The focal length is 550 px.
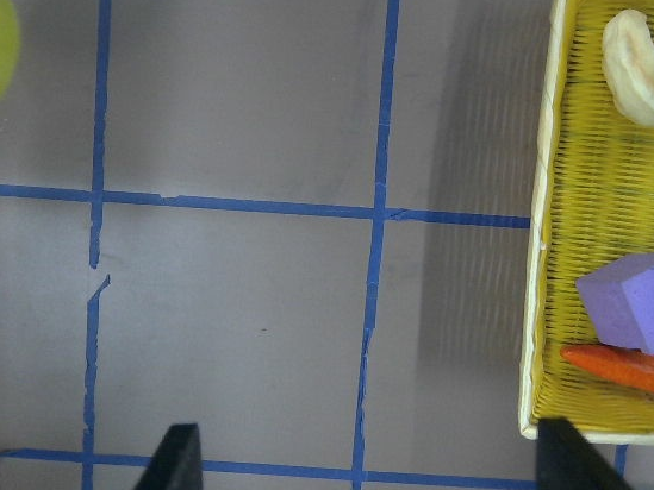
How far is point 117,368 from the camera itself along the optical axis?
0.489 metres

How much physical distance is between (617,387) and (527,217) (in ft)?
0.534

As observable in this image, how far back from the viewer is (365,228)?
1.565 feet

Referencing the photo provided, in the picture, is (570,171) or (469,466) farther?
(469,466)

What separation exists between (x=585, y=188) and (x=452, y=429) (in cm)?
24.0

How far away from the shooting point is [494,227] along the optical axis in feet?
1.568

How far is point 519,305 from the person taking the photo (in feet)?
1.591

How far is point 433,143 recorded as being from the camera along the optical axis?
47.0 centimetres

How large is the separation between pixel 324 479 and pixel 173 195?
0.286m

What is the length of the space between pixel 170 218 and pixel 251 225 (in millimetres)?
70

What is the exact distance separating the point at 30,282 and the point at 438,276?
14.02 inches

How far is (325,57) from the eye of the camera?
0.462 m

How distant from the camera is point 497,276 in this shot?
0.482 m

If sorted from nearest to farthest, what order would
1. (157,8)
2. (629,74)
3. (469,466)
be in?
1. (629,74)
2. (157,8)
3. (469,466)

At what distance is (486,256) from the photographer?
18.91 inches

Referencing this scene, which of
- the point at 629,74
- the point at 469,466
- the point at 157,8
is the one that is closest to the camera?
the point at 629,74

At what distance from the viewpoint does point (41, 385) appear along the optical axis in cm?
49.0

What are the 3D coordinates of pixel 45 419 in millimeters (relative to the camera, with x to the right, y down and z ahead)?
(-251, 156, 493)

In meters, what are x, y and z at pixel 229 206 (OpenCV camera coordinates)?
(-0.084, -0.033, 0.474)

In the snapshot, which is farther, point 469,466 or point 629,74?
point 469,466

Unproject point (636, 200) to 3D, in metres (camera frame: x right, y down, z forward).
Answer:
(0.263, -0.038, 0.469)

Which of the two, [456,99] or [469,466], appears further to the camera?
[469,466]

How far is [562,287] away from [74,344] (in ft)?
1.397
